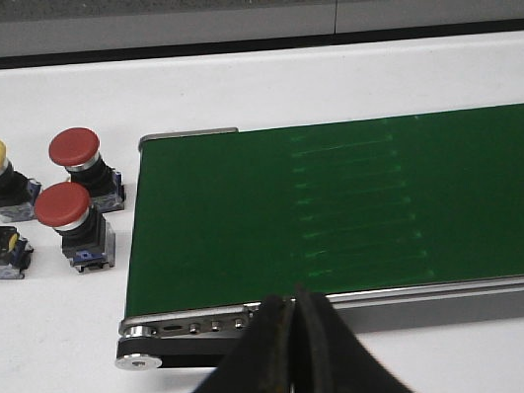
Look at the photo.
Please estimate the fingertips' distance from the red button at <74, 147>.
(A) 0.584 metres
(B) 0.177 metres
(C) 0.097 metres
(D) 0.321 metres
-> D
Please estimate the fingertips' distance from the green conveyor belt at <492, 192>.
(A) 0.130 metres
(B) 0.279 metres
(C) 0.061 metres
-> B
